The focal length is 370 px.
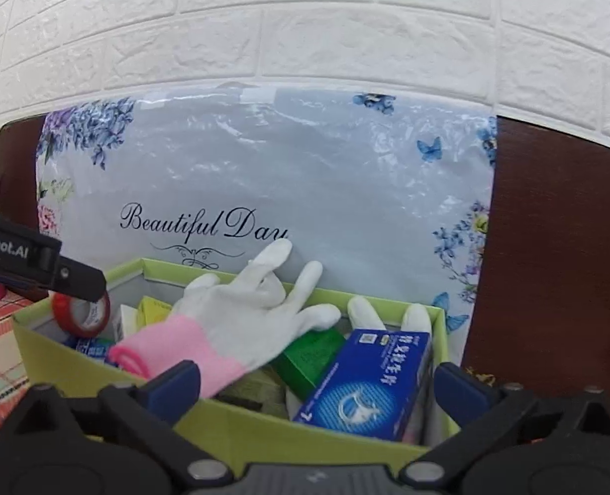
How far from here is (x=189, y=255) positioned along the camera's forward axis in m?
0.323

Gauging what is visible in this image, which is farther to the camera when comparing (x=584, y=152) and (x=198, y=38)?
(x=198, y=38)

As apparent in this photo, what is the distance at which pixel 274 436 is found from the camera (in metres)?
0.139

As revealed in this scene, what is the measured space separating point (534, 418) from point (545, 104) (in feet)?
0.893

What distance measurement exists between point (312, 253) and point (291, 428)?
170 millimetres

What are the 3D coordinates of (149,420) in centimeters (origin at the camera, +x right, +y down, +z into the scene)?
(-3.5, 3.7, 7.0)

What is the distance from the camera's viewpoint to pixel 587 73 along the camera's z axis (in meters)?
0.220

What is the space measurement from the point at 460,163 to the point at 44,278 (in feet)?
0.865

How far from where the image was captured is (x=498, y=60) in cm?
24.4

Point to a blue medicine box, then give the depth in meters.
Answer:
(364,379), 0.202 meters

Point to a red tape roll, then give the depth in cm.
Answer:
(83,314), 23.7 cm

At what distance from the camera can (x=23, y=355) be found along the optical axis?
194 mm

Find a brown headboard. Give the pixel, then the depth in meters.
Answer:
[573, 260], 0.235 meters

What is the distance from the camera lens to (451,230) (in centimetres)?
26.0

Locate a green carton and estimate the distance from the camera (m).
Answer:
[312,354], 0.241 m

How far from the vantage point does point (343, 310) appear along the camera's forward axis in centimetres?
28.5

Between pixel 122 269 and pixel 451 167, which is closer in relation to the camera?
pixel 451 167

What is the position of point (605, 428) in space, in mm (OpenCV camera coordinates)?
(71, 42, 58)

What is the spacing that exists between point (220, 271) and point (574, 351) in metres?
0.319

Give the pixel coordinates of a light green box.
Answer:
(116, 375)

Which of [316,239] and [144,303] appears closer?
[144,303]

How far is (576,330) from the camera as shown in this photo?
0.793 ft
